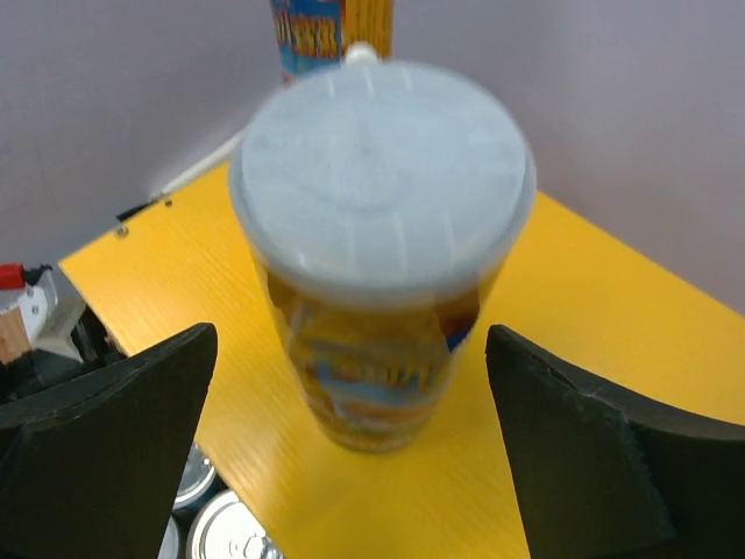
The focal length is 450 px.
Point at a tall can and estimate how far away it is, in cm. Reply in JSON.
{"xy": [317, 29], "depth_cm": 21.6}
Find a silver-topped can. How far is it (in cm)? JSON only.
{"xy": [226, 530], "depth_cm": 39.1}
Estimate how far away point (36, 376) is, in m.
0.402
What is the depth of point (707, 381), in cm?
21.8
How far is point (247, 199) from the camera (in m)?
0.091
